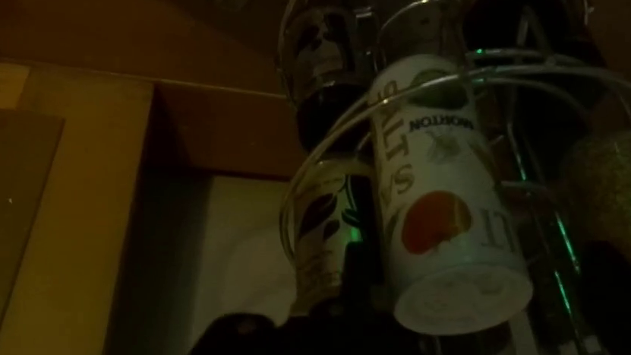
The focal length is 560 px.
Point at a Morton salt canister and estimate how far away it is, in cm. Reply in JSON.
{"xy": [457, 278], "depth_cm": 15.2}
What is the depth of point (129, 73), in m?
0.369
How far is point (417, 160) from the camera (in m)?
0.172
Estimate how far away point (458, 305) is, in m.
0.163
